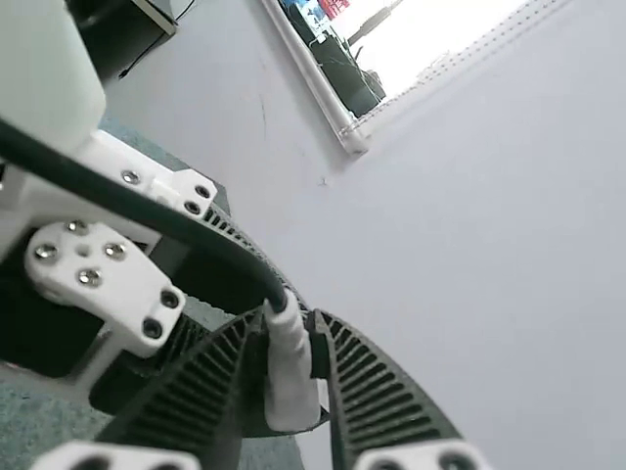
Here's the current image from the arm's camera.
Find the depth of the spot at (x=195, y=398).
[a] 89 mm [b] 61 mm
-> a
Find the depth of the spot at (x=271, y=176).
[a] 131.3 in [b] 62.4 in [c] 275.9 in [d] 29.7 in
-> d
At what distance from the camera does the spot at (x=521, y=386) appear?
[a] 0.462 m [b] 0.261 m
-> a
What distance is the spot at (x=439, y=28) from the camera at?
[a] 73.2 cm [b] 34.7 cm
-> a
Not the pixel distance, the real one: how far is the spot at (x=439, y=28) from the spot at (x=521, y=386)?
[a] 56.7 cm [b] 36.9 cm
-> a
